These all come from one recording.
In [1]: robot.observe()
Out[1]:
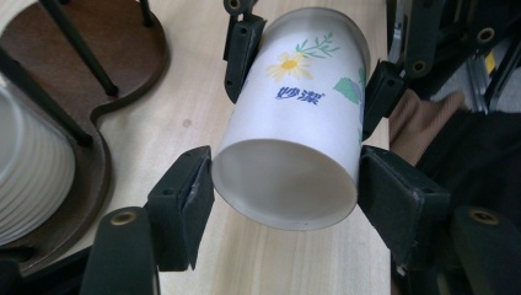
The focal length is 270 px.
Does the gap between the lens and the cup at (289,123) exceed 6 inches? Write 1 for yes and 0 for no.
0
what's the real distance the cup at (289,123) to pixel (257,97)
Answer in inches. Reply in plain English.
The distance from the cup at (289,123) to pixel (257,97) is 0.7 inches.
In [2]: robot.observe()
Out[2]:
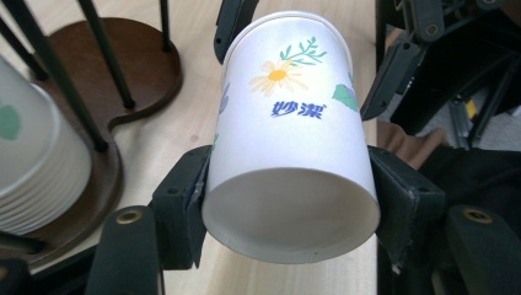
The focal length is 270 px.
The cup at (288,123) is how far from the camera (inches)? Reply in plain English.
In camera coordinates, the cup at (288,123) has a depth of 2.7 inches.
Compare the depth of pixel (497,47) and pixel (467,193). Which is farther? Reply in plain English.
Measured from the camera, the farther of pixel (497,47) and pixel (467,193) is pixel (497,47).
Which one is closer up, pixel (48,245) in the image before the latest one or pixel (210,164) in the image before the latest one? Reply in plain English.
Between pixel (48,245) in the image before the latest one and pixel (210,164) in the image before the latest one, the lens is nearest to pixel (210,164) in the image before the latest one.
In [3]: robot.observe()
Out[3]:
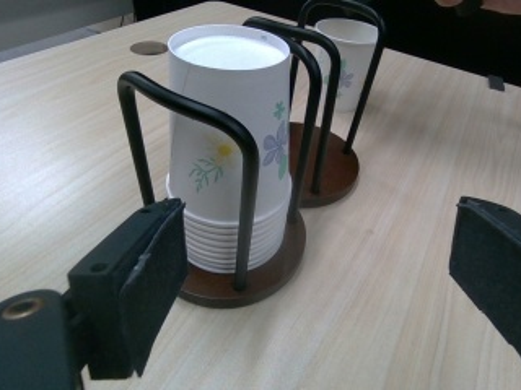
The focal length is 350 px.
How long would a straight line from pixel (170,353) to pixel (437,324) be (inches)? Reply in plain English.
The distance of pixel (170,353) from pixel (437,324) is about 6.2 inches.
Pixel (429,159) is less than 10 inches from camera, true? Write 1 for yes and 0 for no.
0
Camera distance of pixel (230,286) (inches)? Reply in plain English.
From the viewpoint of this photo, pixel (230,286) is 8.2 inches away.
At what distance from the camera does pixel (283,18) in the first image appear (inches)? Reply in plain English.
Seen from the camera, pixel (283,18) in the first image lies at a depth of 5.0 inches.
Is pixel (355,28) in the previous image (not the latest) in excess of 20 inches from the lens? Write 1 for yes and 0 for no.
0
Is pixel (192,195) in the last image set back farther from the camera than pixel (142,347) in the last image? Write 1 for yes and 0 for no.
1
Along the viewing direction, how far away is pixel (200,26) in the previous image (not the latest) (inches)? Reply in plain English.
The camera sees pixel (200,26) in the previous image (not the latest) at a depth of 10.5 inches.
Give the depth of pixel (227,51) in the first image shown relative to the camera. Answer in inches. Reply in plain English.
In camera coordinates, pixel (227,51) in the first image shown has a depth of 5.0 inches.
